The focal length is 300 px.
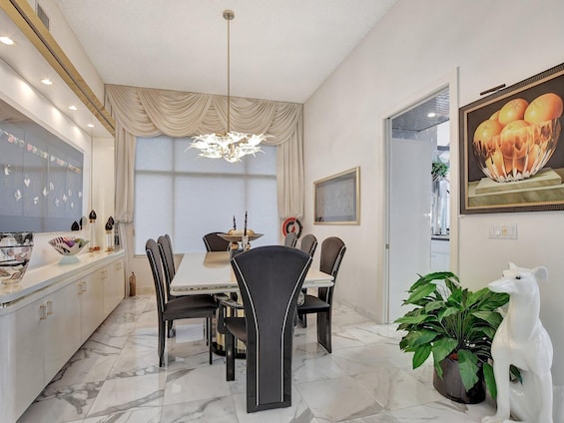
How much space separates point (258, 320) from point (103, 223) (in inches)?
130

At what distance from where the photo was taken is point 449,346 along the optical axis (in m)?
1.80

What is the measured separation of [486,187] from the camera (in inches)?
84.6

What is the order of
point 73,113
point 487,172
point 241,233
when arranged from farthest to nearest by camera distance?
point 73,113
point 241,233
point 487,172

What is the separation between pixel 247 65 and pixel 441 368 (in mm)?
3982

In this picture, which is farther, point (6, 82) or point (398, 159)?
point (398, 159)

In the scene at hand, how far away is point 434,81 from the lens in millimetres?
2625

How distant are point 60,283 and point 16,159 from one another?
3.33 ft

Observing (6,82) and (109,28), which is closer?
(6,82)

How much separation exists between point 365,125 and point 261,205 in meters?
2.35

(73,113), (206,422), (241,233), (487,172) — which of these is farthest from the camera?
(73,113)

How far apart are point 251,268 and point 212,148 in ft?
6.81

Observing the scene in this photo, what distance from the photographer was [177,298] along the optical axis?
103 inches

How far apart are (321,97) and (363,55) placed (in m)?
1.15

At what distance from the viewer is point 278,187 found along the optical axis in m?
5.30

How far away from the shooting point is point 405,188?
3412 millimetres

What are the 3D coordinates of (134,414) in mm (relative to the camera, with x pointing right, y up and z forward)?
(-851, -1168, 1722)

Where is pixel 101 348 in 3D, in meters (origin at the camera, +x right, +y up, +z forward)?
(-1.58, -1.20, 2.60)

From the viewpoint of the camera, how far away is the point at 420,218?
11.4 feet

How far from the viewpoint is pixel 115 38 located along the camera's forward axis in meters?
3.46

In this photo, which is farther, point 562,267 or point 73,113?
point 73,113

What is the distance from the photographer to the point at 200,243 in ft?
16.3

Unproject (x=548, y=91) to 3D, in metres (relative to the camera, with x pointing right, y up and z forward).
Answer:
(1.52, 0.69, 1.79)
